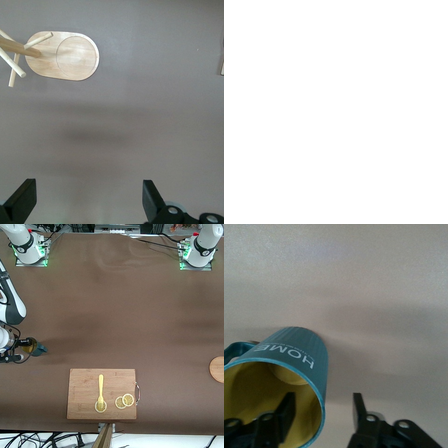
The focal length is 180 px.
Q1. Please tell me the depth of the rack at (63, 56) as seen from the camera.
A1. About 530 mm.

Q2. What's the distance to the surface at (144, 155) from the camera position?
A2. About 628 mm.

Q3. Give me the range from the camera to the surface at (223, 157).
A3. About 651 mm.

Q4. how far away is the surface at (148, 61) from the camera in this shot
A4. About 557 mm.

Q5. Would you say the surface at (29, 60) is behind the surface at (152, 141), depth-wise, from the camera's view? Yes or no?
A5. No.

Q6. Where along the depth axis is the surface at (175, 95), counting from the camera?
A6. About 587 mm.

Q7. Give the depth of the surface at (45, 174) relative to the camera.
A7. About 620 mm.

